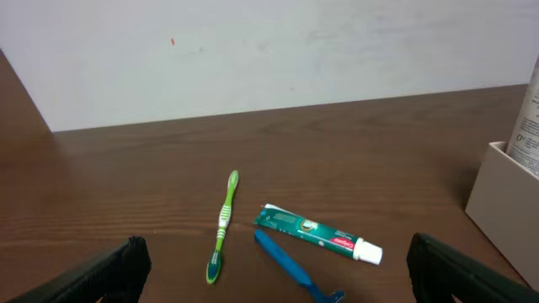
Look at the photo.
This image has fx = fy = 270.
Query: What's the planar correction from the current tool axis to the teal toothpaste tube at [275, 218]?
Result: right 0.2 inches / down 5.3 inches
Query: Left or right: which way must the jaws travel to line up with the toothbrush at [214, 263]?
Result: left
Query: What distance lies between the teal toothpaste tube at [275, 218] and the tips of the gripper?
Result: roughly 8.8 inches
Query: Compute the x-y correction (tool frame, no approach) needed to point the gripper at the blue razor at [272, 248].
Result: right 0.1 inches / down 5.5 inches
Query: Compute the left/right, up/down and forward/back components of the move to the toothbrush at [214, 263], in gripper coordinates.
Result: left 2.2 inches / down 5.9 inches / forward 5.0 inches
